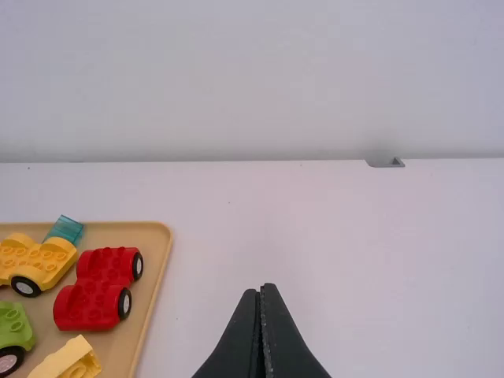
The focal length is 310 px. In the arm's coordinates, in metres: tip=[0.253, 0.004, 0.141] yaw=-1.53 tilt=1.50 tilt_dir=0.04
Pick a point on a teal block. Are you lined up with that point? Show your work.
Teal block: pixel (67, 228)
Going straight down, the gripper lands: below the image
Offset right in the image ~ -0.234 m
Offset up in the image ~ 0.235 m
Image right, in the arm's axes = (cos(yaw), sin(yaw)) = (cos(-1.53), sin(-1.53)) = (0.041, -0.999)
Image up, in the arm's axes = (-sin(yaw), cos(yaw)) = (0.999, 0.041)
Move = offset right * image right + offset up * image up = -0.234 * (0.041, -0.999) + 0.235 * (0.999, 0.041) = (0.225, 0.243) m
Target = tip + move = (0.253, 0.004) + (0.225, 0.243) = (0.478, 0.247) m
Distance to move = sqrt(0.225**2 + 0.243**2) = 0.331 m
Lined up (within 0.02 m)? 0.331 >= 0.02, so no
